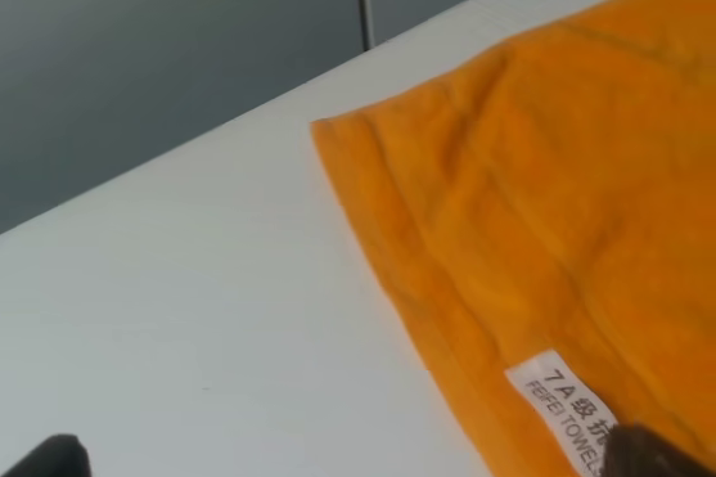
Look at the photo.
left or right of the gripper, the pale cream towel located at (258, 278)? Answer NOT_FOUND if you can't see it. NOT_FOUND
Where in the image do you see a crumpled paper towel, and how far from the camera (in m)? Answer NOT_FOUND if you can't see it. NOT_FOUND
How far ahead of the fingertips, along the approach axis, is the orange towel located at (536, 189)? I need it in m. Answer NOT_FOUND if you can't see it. 0.341
